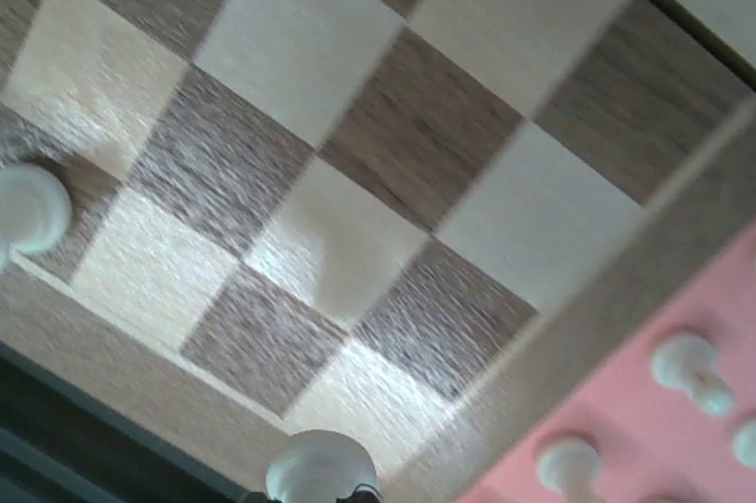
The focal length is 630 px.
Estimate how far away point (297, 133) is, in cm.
12.9
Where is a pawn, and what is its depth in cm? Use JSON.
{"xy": [683, 361], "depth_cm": 15.8}
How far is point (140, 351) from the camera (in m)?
0.155
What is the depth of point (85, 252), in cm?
14.5
